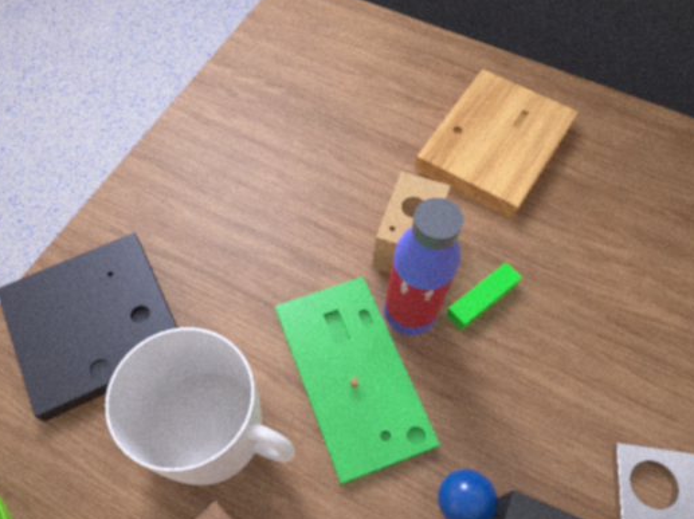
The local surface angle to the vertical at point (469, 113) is 90°.
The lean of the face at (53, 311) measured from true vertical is 90°.
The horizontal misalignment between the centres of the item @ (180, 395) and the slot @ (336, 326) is 126 mm.
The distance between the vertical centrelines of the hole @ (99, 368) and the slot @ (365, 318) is 207 mm.
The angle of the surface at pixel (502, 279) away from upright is 89°.
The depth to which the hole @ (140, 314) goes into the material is 8 mm.
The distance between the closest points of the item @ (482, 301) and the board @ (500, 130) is 54 mm.
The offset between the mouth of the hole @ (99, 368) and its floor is 3 mm.
